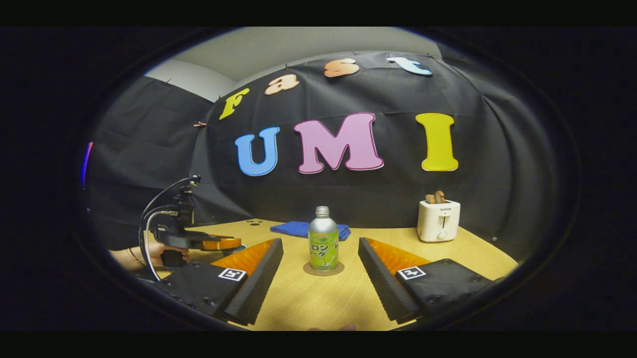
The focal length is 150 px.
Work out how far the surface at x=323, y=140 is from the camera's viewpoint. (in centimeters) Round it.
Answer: ~61 centimeters
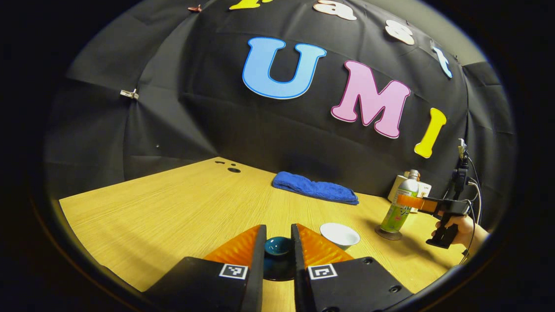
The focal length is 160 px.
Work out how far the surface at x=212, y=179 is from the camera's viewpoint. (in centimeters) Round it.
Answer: ~49 centimeters
